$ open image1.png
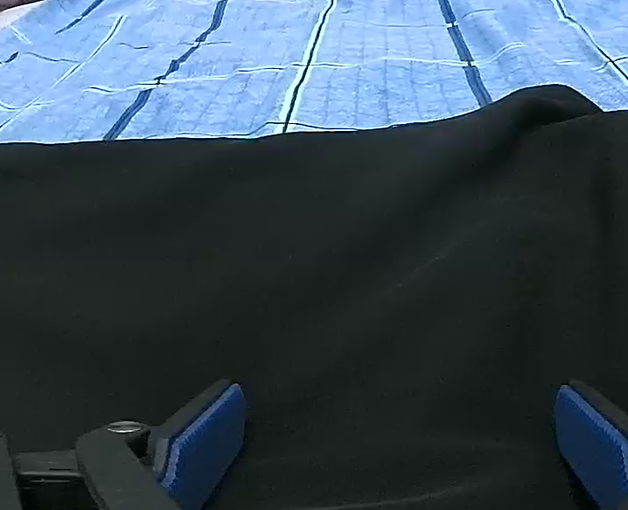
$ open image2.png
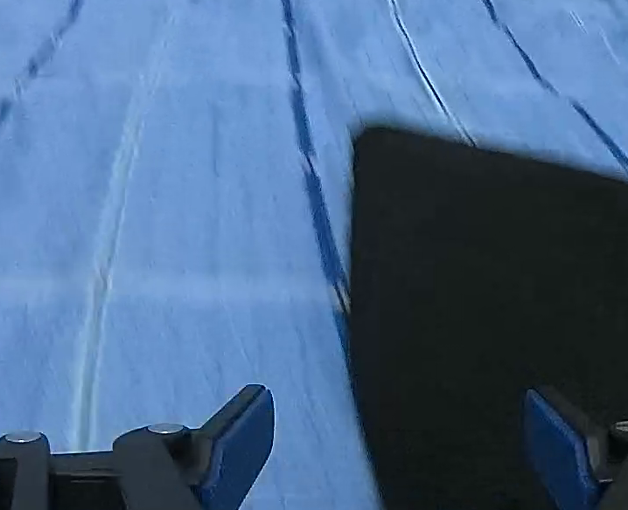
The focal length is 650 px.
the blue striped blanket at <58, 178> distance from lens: 34.1 cm
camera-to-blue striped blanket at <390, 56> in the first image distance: 41.4 cm
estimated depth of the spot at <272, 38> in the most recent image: 50.5 cm
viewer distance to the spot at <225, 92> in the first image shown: 38.2 cm
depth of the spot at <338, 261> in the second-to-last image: 20.2 cm
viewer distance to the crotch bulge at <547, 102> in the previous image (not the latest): 25.4 cm
